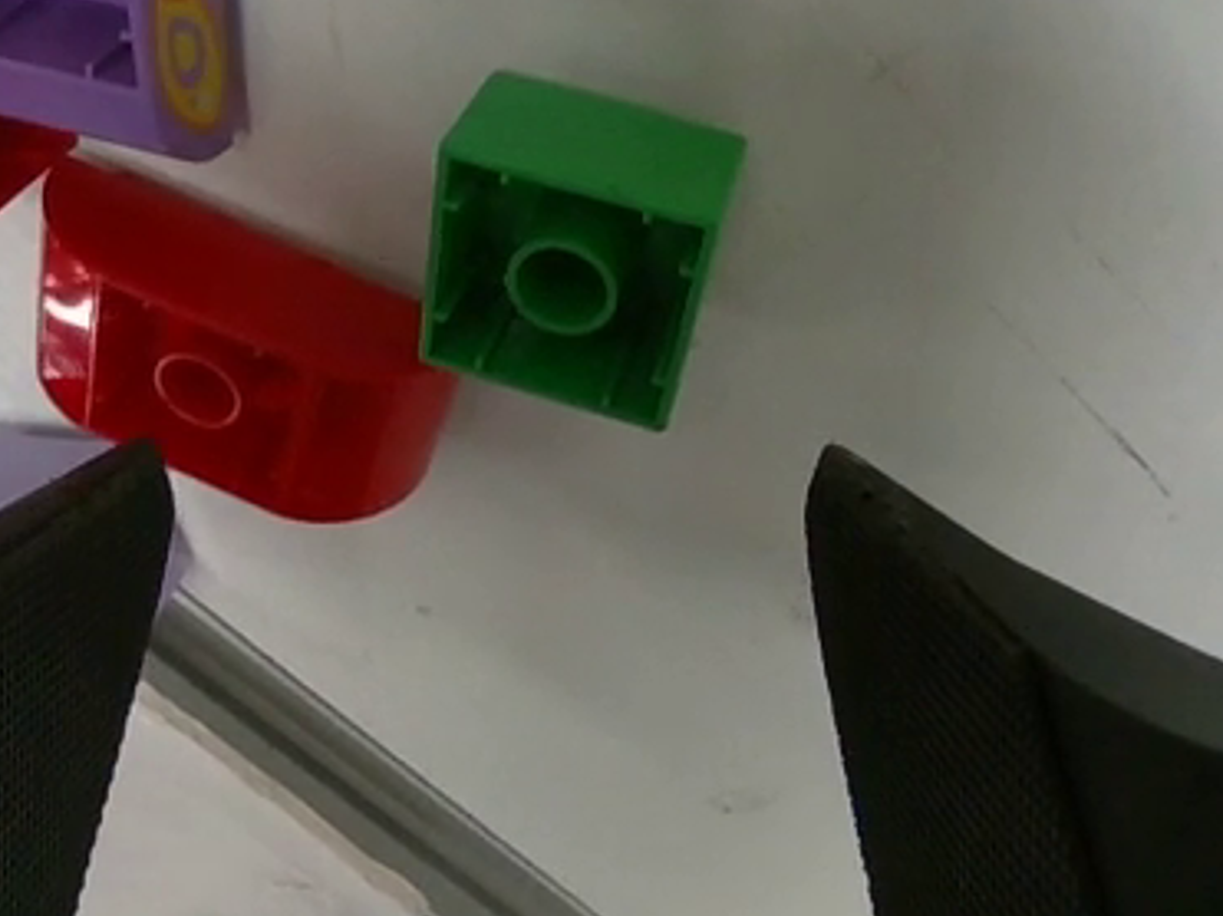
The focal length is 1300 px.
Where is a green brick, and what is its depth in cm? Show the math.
Location: (578, 199)
Edges: (525, 389), (606, 101)
Size in pixels = √((606 − 525)² + (389 − 101)²) = 299 px
Physical size ≈ 3.5 cm
Distance from the camera = focal length × physical size / size in pixels = 1300 × 3.5 / 299 = 15.2 cm
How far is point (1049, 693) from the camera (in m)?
0.080
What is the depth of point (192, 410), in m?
0.180
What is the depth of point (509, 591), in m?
0.217
